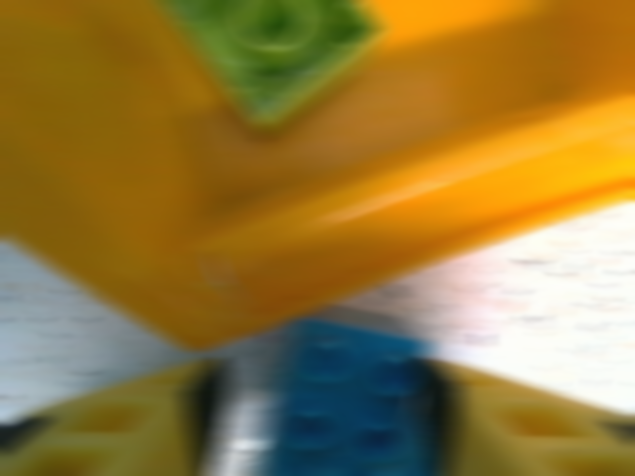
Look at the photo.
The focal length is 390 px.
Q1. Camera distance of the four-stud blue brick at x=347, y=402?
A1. Approximately 0.091 m.

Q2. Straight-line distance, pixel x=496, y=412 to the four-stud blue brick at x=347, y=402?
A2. About 0.036 m, straight-line.

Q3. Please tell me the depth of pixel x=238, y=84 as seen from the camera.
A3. It's roughly 0.093 m from the lens.

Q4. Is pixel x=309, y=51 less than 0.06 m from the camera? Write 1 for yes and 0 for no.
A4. 0

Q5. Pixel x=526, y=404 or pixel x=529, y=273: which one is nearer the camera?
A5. Pixel x=526, y=404 is the nearer one.

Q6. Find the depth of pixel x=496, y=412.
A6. It's 0.065 m away.

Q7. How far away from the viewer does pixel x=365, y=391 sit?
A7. Roughly 0.091 m from the viewpoint.

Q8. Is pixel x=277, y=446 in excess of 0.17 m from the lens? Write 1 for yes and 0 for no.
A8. 0

